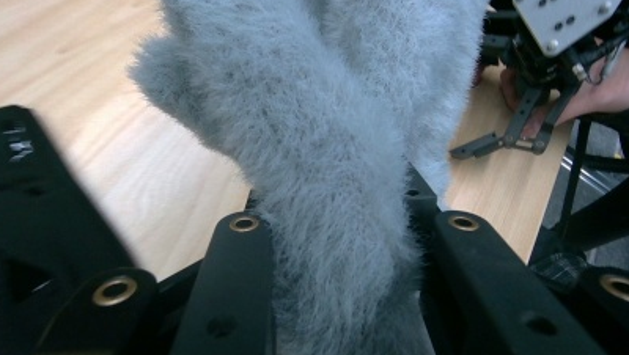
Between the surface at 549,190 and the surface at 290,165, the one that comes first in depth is the surface at 290,165.
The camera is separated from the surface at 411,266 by 82 millimeters.
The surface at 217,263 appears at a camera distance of 65 millimeters.
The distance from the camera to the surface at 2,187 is 213 millimeters.
